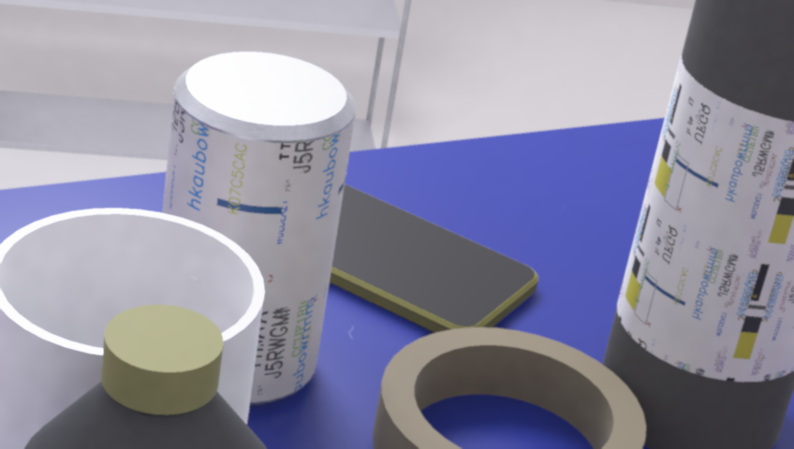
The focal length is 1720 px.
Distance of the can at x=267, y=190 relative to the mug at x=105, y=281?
7.4 centimetres.

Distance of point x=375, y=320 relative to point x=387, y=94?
205.4 centimetres.

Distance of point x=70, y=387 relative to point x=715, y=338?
26.2 centimetres.

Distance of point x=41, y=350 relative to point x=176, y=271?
8.0 centimetres.

